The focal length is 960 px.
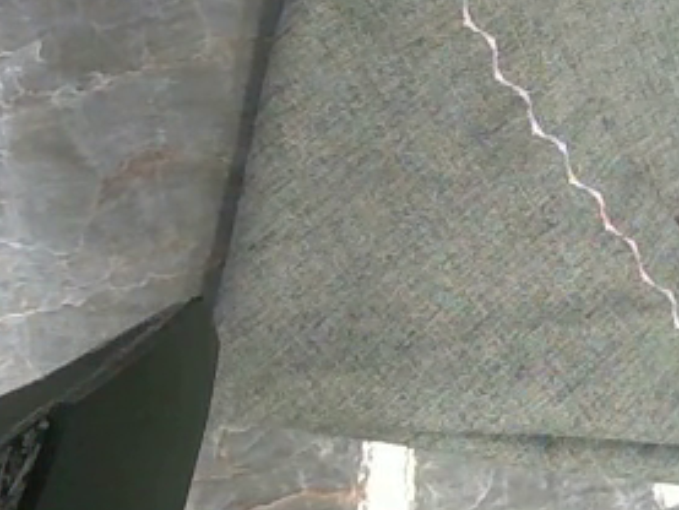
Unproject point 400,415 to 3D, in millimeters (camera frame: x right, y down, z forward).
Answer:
(20, 51, 310)

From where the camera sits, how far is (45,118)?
28.2 cm

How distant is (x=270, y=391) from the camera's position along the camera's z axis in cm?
29.8

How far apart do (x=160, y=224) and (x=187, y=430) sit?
0.523 feet

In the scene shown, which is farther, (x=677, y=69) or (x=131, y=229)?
(x=677, y=69)

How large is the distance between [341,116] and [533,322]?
0.305 feet

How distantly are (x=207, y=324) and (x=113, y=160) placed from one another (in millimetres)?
148

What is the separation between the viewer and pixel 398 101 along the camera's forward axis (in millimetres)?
291

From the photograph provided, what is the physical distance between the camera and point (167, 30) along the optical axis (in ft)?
0.94

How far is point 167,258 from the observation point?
29.7 centimetres

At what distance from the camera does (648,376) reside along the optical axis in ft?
1.06

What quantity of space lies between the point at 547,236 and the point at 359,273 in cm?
6.4

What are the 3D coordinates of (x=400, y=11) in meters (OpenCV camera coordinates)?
(0.018, -0.073, 0.283)

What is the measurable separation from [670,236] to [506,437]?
0.09 meters

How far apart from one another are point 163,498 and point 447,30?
0.633ft

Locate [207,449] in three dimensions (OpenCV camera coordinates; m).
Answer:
(-0.040, 0.060, 0.310)

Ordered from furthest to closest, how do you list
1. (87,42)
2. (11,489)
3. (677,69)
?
(677,69) → (87,42) → (11,489)

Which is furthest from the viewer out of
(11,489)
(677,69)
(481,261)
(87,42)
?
(677,69)

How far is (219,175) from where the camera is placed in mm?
297

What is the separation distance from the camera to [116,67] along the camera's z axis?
0.28 metres

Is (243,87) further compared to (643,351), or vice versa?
(643,351)

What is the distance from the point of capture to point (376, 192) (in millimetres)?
296

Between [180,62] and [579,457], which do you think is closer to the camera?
[180,62]
